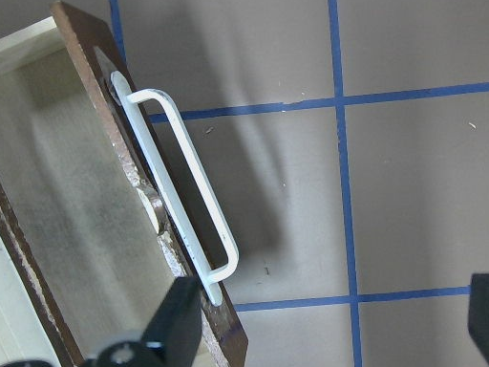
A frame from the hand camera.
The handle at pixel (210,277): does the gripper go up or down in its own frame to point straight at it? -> down
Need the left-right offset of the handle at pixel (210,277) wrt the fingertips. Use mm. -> 91 to the left
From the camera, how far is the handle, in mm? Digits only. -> 369
